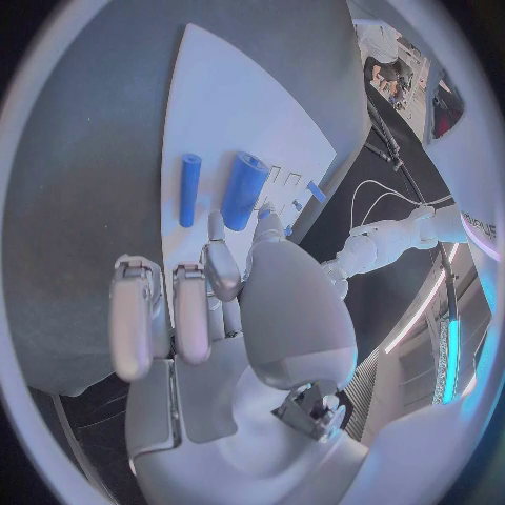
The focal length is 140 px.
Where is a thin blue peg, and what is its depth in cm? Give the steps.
Position in the image: (189, 188)
Edge pixels: (187, 227), (192, 154)
Apparent size = sqrt((192 - 187)**2 + (227 - 154)**2) = 73 px
Actual size ~ 5.0 cm
Distance = focal length * actual size / apparent size = 140 * 5.0 / 73 = 9.6 cm
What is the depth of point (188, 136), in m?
0.082
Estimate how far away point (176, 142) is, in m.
0.079
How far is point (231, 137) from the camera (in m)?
0.107
